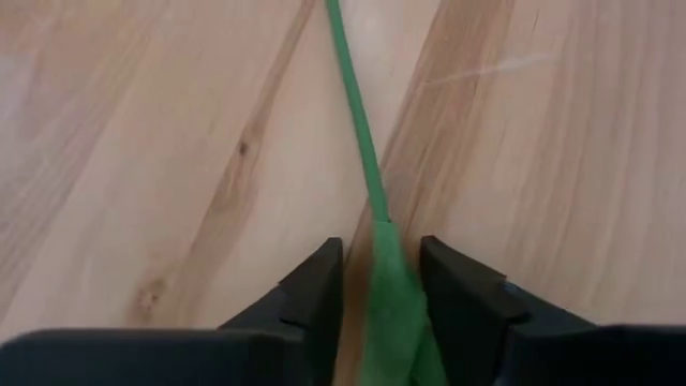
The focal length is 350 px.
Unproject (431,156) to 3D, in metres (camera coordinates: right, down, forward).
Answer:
(0.028, -0.013, 0.115)

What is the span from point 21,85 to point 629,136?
20.9 cm

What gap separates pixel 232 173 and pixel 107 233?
4.4 centimetres

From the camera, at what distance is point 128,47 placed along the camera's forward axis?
12.2 centimetres

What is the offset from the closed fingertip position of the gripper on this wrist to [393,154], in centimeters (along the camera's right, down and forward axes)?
(0.6, -3.3, 0.6)

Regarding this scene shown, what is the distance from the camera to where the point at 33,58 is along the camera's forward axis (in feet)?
0.40

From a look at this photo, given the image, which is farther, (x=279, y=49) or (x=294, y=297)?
(x=279, y=49)

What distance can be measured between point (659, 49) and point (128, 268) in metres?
0.19

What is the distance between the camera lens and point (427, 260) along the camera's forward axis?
9.4cm

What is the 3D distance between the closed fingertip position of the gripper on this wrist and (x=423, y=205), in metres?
0.02

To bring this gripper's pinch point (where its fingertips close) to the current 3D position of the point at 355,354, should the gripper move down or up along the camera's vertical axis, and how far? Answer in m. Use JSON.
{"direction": "down", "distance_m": 0.027}

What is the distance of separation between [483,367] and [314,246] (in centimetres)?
6.0

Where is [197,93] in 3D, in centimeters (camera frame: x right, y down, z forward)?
(-5.1, -3.5, 11.9)

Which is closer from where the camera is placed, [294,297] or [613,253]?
[294,297]

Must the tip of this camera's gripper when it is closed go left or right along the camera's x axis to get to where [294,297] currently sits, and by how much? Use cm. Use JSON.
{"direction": "left", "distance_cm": 2.0}

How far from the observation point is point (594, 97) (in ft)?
0.39

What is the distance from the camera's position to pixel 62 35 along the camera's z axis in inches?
4.84

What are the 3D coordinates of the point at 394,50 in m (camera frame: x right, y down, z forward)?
(0.017, -0.051, 0.121)

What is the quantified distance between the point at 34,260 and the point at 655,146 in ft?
0.68

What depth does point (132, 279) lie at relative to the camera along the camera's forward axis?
0.11 metres

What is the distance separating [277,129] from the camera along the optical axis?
0.12 meters

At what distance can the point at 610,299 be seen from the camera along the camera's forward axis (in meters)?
0.11

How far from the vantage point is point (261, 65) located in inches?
4.75

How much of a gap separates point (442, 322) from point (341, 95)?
77 millimetres
